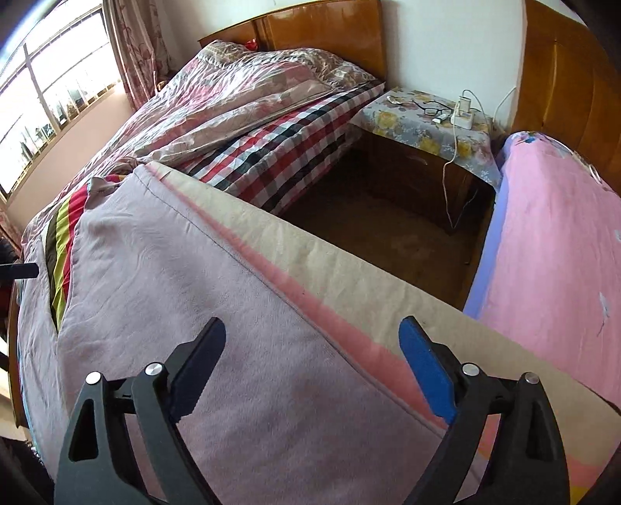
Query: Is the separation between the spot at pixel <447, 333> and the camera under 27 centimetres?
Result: yep
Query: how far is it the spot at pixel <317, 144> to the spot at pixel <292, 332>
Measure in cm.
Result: around 75.5 centimetres
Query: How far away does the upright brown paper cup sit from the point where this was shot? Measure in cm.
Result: not found
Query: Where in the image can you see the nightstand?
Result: <427, 124>
